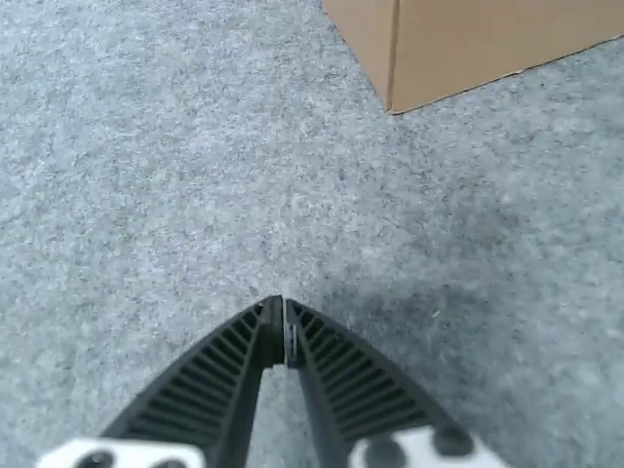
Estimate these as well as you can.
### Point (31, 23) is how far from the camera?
27.0 centimeters.

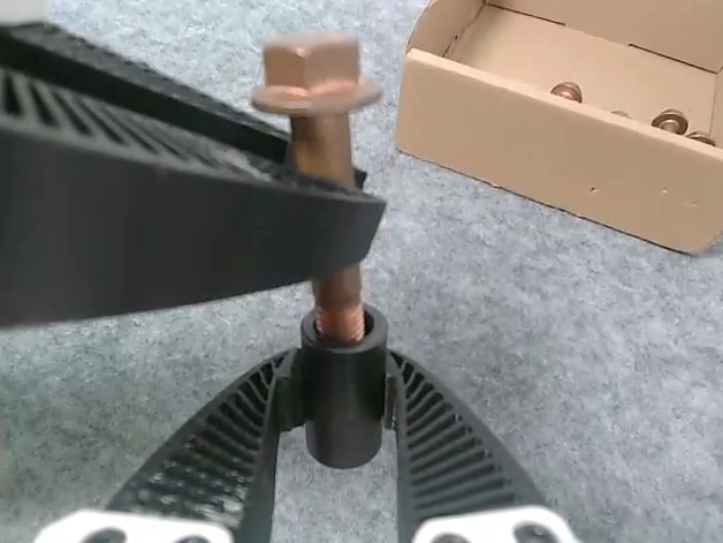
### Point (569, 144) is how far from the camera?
27.0 centimeters.

